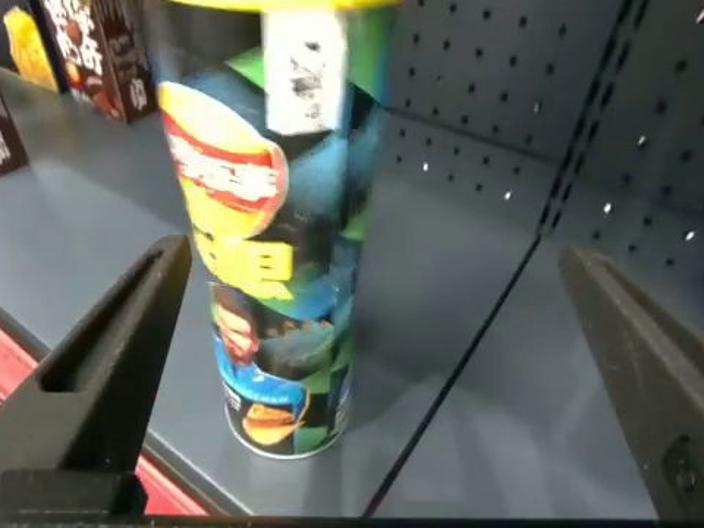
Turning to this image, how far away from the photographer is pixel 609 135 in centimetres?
32.6

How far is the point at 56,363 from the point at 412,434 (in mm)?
217

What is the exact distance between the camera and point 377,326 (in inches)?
12.78

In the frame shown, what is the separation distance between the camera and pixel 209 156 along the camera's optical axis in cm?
14.0

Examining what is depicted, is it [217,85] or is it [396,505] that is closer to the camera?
[217,85]

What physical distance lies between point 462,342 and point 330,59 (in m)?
0.234

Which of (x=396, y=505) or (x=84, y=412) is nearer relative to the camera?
(x=84, y=412)

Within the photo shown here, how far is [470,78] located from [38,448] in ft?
1.172

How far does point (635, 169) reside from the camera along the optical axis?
32.7 centimetres

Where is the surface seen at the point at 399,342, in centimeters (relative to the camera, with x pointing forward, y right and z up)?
(31.6, 3.1, -5.1)

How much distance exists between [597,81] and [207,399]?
0.314m

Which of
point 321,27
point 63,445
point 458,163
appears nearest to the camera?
point 63,445

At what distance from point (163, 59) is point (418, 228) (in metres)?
0.305

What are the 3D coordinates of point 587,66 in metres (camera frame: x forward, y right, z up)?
(0.312, 0.152, 0.128)

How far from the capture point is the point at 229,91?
0.413ft

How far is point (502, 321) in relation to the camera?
1.103ft

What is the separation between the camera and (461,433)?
0.267 meters

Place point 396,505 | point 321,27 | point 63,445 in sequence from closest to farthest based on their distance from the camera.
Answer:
point 63,445 < point 321,27 < point 396,505

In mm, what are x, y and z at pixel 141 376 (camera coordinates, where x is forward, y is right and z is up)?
(91, -40, -21)

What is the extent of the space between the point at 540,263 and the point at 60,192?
0.415 m

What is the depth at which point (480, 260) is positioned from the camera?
388 mm

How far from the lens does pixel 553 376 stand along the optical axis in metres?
0.302

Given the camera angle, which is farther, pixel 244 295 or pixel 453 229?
pixel 453 229
